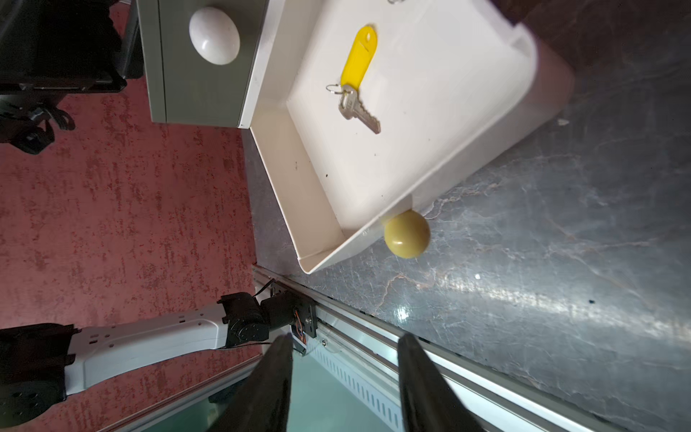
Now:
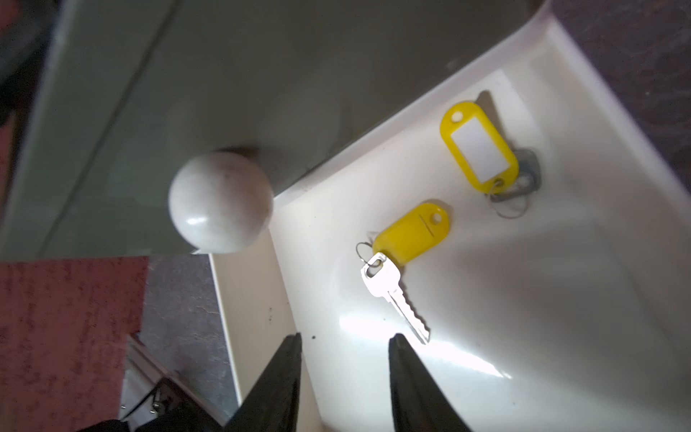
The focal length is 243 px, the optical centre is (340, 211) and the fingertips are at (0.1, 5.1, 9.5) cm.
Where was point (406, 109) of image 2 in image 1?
out of view
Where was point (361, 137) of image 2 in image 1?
out of view
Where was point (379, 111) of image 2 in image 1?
out of view
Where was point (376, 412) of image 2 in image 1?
[364, 198]
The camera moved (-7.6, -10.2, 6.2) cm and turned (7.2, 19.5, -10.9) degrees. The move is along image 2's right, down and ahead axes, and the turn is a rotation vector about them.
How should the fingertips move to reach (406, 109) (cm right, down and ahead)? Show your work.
Match in image 1: out of view, so can't triangulate
Depth by eye ≈ 8.0 cm
Right of the camera ≈ 2.2 cm
Down from the camera ≈ -3.1 cm
From the fingertips = (right, down, depth) − fingertips = (2.2, -3.1, 8.0) − (0.1, 5.1, 9.5) = (2.1, -8.2, -1.5) cm
Between the fingers? no
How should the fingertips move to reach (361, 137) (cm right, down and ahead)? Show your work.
Match in image 1: out of view, so can't triangulate
Depth by eye ≈ 8.7 cm
Right of the camera ≈ 0.7 cm
Down from the camera ≈ -2.5 cm
From the fingertips = (right, down, depth) − fingertips = (0.7, -2.5, 8.7) − (0.1, 5.1, 9.5) = (0.6, -7.6, -0.8) cm
Between the fingers? no
